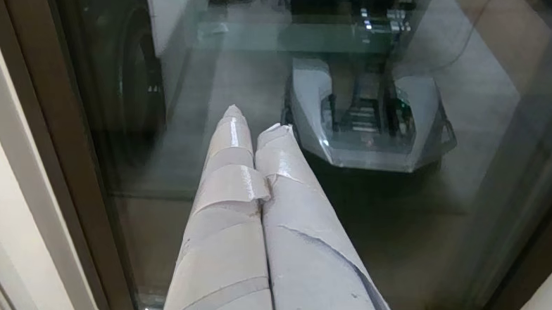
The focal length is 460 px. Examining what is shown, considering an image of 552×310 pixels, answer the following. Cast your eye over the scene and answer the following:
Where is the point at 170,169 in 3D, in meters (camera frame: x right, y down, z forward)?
(-0.215, 0.030, 0.909)

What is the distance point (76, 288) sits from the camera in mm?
1056

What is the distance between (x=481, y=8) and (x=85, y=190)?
0.777 m

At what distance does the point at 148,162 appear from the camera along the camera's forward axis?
0.892 meters

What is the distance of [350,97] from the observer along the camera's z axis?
31.70 inches

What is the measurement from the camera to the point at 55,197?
35.44 inches

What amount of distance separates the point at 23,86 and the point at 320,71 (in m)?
0.499

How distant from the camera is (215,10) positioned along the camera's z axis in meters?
0.692

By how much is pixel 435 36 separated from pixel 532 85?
19.4cm

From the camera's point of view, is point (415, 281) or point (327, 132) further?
point (415, 281)

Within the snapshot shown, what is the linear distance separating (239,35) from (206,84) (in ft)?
0.347

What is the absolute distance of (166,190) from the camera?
3.116ft

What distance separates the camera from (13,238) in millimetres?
844

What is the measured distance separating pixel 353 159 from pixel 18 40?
628 millimetres

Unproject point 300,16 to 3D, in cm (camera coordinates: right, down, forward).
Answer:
(3.4, -20.8, 70.7)

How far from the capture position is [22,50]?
692mm

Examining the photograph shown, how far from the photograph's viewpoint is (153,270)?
115.3 centimetres

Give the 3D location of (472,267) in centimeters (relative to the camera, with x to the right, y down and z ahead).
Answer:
(45.6, 26.7, 111.8)

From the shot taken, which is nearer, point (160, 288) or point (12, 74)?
point (12, 74)

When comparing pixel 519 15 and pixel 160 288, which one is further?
pixel 160 288

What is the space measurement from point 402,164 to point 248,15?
0.421 meters
